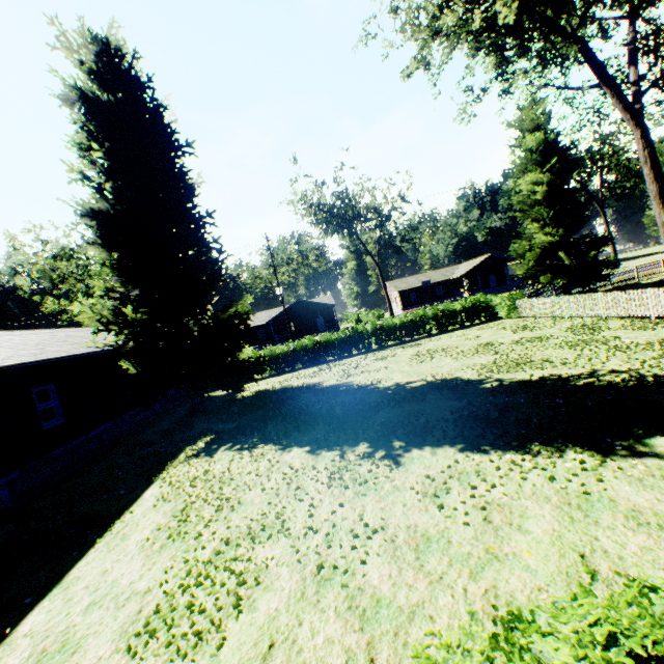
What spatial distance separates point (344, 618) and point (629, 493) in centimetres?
457

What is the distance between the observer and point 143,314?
14.9 metres

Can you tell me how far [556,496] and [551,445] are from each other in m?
1.75

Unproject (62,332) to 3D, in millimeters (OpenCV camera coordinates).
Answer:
(-15737, 30, 19406)

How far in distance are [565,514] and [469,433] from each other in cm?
331

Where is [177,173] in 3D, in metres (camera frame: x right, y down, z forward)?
(-8.03, -8.25, 17.31)

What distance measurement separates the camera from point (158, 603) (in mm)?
5074

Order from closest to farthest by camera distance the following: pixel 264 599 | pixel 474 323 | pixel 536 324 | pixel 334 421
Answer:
pixel 264 599 < pixel 334 421 < pixel 536 324 < pixel 474 323

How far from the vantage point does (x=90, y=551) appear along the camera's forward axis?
7.08 m

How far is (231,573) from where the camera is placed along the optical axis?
5363 millimetres

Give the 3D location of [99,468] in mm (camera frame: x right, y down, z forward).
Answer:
(-8994, 5268, 12820)

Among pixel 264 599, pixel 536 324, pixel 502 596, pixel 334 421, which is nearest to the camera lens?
pixel 502 596

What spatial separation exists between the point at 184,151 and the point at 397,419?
59.5ft

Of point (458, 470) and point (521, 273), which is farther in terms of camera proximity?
point (521, 273)

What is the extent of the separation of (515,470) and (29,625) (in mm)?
8639

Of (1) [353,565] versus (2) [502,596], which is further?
(1) [353,565]

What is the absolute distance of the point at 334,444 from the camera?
9.56 meters

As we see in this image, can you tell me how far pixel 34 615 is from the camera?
5531mm

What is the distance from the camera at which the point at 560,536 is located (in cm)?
454

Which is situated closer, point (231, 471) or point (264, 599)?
point (264, 599)

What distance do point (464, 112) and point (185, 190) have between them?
18.2 meters

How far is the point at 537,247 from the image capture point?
89.3 feet

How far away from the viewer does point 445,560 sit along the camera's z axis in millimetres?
4617
